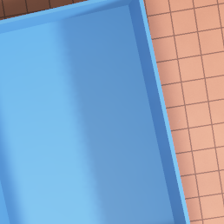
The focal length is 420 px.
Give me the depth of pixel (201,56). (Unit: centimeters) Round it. 35 centimeters.
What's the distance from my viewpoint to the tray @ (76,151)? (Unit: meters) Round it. 0.34 meters.
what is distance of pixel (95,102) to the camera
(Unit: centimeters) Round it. 34 centimeters.
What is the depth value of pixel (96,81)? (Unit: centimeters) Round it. 34 centimeters.
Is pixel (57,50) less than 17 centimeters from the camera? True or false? False.
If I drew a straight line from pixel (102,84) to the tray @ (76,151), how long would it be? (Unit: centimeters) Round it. 6 centimeters.
